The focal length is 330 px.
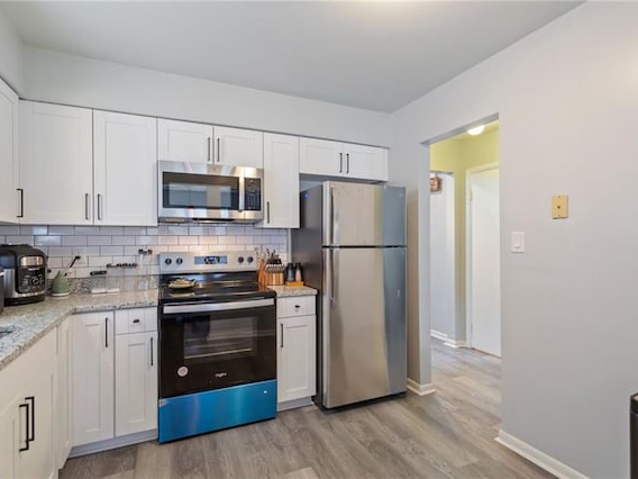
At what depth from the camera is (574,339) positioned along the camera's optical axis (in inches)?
71.3

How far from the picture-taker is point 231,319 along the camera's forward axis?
2.35 m

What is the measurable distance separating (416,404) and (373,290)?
1.00m

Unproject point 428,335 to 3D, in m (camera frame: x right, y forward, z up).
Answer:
(0.97, 2.94, -0.85)

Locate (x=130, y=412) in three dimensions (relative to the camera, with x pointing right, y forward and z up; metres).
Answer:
(-1.19, 2.10, -1.09)

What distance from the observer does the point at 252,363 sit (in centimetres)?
240

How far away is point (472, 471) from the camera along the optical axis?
75.0 inches

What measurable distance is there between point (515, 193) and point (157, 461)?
2.74 metres

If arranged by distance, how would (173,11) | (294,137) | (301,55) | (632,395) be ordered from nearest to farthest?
(632,395), (173,11), (301,55), (294,137)

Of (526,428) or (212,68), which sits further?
(212,68)

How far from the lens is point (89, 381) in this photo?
201 centimetres

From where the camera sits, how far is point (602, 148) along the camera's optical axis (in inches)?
66.5

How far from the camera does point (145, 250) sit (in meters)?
2.68

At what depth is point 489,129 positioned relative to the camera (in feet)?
12.3

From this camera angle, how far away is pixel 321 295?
2.63 meters

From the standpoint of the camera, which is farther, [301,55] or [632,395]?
[301,55]

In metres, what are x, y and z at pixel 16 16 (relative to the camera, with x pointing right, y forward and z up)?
(-1.69, 1.86, 1.25)

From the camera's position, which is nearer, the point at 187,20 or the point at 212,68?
the point at 187,20

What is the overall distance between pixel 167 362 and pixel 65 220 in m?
1.18

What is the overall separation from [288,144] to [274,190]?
43 centimetres

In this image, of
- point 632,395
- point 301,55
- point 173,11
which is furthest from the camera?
point 301,55

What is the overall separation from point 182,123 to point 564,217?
8.59ft

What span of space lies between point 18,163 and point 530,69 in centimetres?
323
